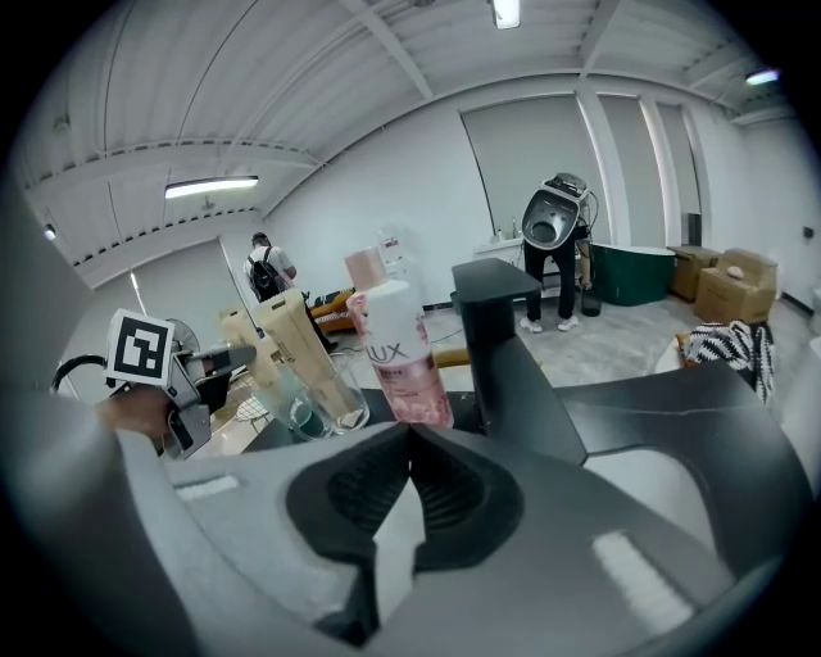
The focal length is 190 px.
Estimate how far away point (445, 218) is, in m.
2.300
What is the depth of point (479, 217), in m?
2.162
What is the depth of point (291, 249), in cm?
339.2
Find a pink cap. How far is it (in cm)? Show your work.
Location: (366, 267)
Edges: (360, 252), (373, 287)
Size in the image = sqrt((373 - 360)**2 + (287 - 252)**2) = 37 px
Physical size ~ 2.9 cm
Depth = focal length * physical size / size in the image = 190 * 2.9 / 37 = 14.9 cm
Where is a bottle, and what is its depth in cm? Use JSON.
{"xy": [386, 316], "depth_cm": 15.1}
